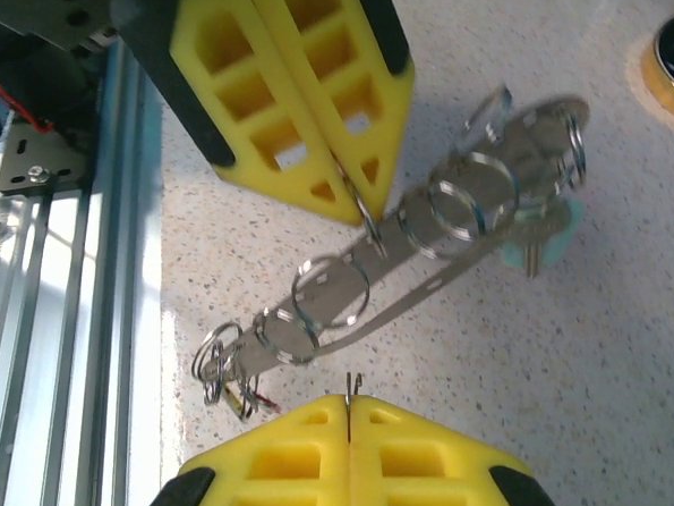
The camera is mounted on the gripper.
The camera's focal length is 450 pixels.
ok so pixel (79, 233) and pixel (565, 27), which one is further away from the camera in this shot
pixel (565, 27)

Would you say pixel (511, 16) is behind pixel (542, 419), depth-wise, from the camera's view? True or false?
true

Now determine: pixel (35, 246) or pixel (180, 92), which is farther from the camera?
pixel (35, 246)

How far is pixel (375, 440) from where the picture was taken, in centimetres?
7.1 centimetres

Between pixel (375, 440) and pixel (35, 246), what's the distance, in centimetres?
34.3 centimetres

